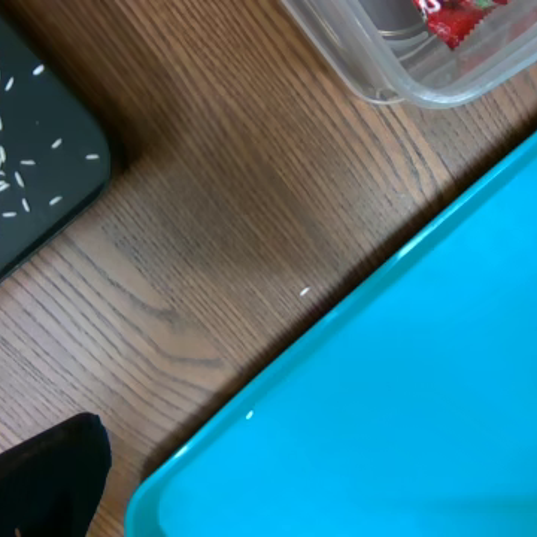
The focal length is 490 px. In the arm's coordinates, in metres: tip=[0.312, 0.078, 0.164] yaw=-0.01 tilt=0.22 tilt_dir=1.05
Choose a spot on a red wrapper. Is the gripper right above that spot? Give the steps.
Red wrapper: at (452, 24)
Going straight down, the gripper lands at: (304, 249)
Offset right in the image ≈ 0.060 m
Offset up in the image ≈ 0.105 m
Image right, in the arm's axes = (cos(yaw), sin(yaw)) = (cos(-0.01), sin(-0.01)) = (1.000, -0.010)
Image up, in the arm's axes = (-sin(yaw), cos(yaw)) = (0.010, 1.000)
Move = offset right · image right + offset up · image up = 0.060 · (1.000, -0.010) + 0.105 · (0.010, 1.000) = (0.061, 0.104) m
Target = tip + move = (0.312, 0.078) + (0.061, 0.104) = (0.373, 0.182) m
Length of the move = √(0.061² + 0.104²) = 0.121 m
Lined up (within 0.02 m)? 0.121 ≥ 0.02, so no
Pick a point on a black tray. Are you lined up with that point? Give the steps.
Black tray: at (45, 114)
Going straight down, the gripper lands at: (304, 249)
Offset right in the image ≈ -0.121 m
Offset up in the image ≈ 0.068 m
Image right, in the arm's axes = (cos(yaw), sin(yaw)) = (cos(-0.01), sin(-0.01)) = (1.000, -0.010)
Image up, in the arm's axes = (-sin(yaw), cos(yaw)) = (0.010, 1.000)
Move = offset right · image right + offset up · image up = -0.121 · (1.000, -0.010) + 0.068 · (0.010, 1.000) = (-0.120, 0.069) m
Target = tip + move = (0.312, 0.078) + (-0.120, 0.069) = (0.192, 0.147) m
Length of the move = √((-0.120)² + 0.069²) = 0.138 m
Lined up (within 0.02 m)? 0.138 ≥ 0.02, so no
